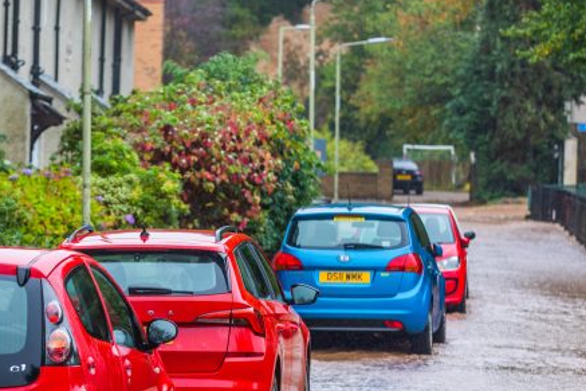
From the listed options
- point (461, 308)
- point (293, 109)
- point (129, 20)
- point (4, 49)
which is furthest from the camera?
point (129, 20)

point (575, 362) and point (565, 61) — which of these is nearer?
point (575, 362)

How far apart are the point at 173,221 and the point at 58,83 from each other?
24210mm

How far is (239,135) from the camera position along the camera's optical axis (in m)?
35.3

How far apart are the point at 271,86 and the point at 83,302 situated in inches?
1227

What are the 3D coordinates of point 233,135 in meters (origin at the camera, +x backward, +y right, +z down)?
(-35.00, -0.96, -0.98)

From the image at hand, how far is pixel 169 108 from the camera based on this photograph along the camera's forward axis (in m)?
36.0

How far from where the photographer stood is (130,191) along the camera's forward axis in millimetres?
30009

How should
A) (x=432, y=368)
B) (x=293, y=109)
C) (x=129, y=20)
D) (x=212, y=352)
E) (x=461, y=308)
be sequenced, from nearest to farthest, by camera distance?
1. (x=212, y=352)
2. (x=432, y=368)
3. (x=461, y=308)
4. (x=293, y=109)
5. (x=129, y=20)

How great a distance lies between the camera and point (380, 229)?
2453cm

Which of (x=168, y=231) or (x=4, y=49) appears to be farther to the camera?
(x=4, y=49)

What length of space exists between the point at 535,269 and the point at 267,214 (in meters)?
10.1

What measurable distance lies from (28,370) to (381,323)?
44.5 feet

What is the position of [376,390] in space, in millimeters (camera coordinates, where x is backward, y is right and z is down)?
(-20147, 777, 1818)

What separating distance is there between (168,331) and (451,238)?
2008cm

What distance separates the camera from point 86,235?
1527 cm

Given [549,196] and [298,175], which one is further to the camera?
[549,196]

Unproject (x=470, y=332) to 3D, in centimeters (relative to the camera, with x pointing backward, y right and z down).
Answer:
(-2848, 233, 180)

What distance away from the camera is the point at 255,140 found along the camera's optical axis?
36.1 metres

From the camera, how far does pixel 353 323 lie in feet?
79.8

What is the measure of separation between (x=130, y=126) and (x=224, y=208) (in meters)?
2.06

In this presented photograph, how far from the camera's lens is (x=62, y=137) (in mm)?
34006

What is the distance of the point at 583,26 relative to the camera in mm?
35368
